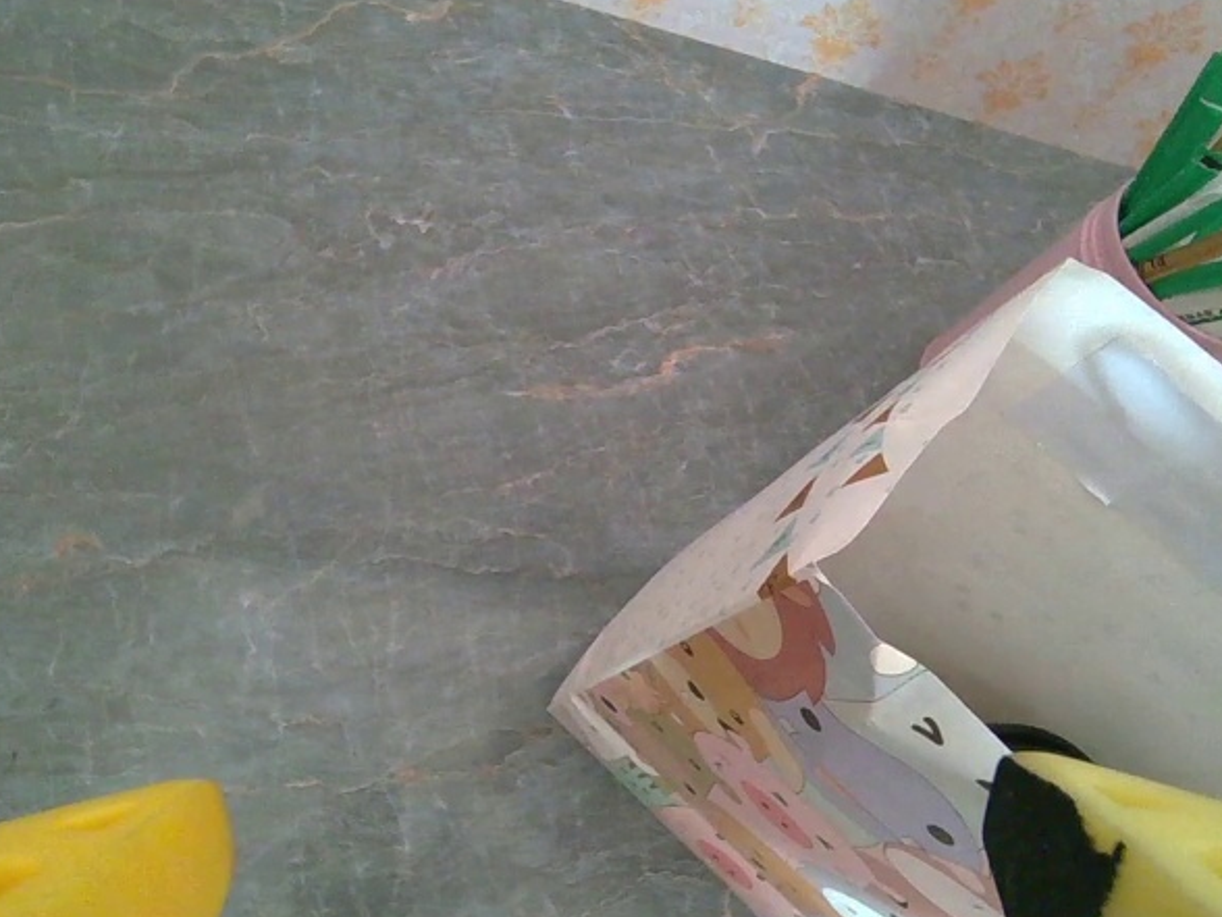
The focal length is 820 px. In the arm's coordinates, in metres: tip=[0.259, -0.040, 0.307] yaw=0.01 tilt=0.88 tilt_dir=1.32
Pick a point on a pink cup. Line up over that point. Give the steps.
Pink cup: pixel (1096, 242)
Where the gripper would land: (410, 824)
Offset right in the image ≈ 0.295 m
Offset up in the image ≈ 0.259 m
Image right, in the arm's axes = (cos(yaw), sin(yaw)) = (cos(0.01), sin(0.01)) = (1.000, 0.010)
Image up, in the arm's axes = (-sin(yaw), cos(yaw)) = (-0.010, 1.000)
Move = offset right × image right + offset up × image up = 0.295 × (1.000, 0.010) + 0.259 × (-0.010, 1.000) = (0.292, 0.262) m
Goal = tip + move = (0.259, -0.040) + (0.292, 0.262) = (0.551, 0.222) m
Distance to move = √(0.292² + 0.262²) = 0.392 m
Lined up before the move (within 0.02 m)? 0.392 ≥ 0.02, so no
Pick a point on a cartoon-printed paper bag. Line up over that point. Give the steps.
Cartoon-printed paper bag: pixel (1042, 522)
Where the gripper would land: (410, 824)
Offset right in the image ≈ 0.174 m
Offset up in the image ≈ 0.085 m
Image right, in the arm's axes = (cos(yaw), sin(yaw)) = (cos(0.01), sin(0.01)) = (1.000, 0.010)
Image up, in the arm's axes = (-sin(yaw), cos(yaw)) = (-0.010, 1.000)
Move = offset right × image right + offset up × image up = 0.174 × (1.000, 0.010) + 0.085 × (-0.010, 1.000) = (0.173, 0.087) m
Goal = tip + move = (0.259, -0.040) + (0.173, 0.087) = (0.432, 0.047) m
Distance to move = √(0.173² + 0.087²) = 0.194 m
Lined up before the move (within 0.02 m)? 0.194 ≥ 0.02, so no
